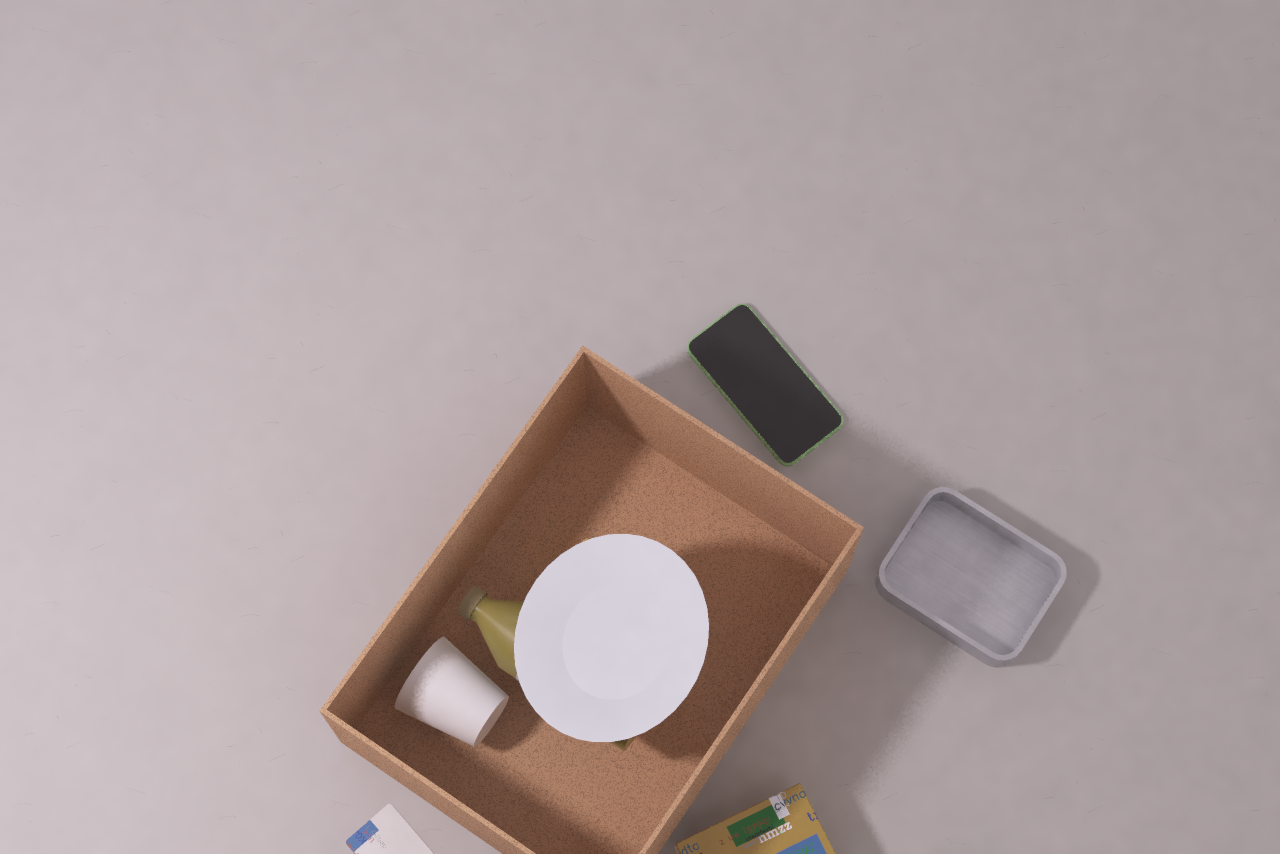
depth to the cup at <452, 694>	2.23 m.
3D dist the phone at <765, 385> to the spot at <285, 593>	0.50 m.
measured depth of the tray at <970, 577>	2.34 m.
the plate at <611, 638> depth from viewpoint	2.19 m.
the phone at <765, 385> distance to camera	2.38 m.
